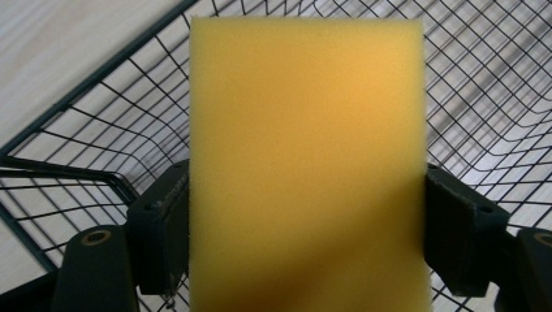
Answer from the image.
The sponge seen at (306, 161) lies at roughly 77 mm from the camera.
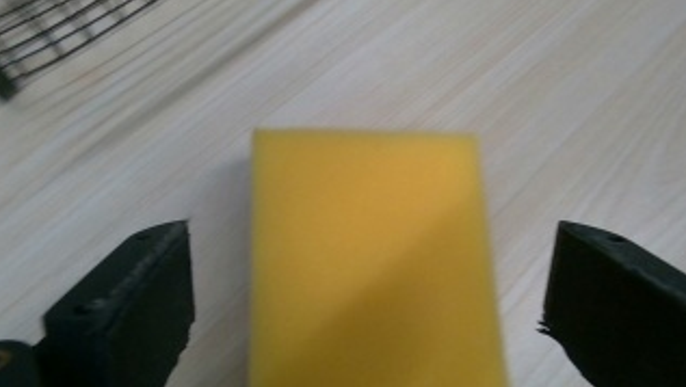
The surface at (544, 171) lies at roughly 183 mm from the camera.
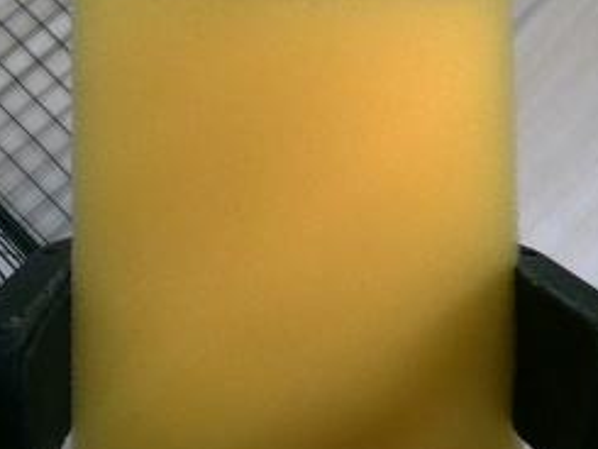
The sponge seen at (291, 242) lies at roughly 77 mm from the camera.
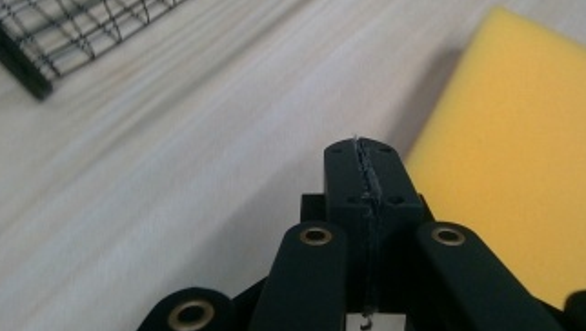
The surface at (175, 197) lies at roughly 140 mm from the camera.
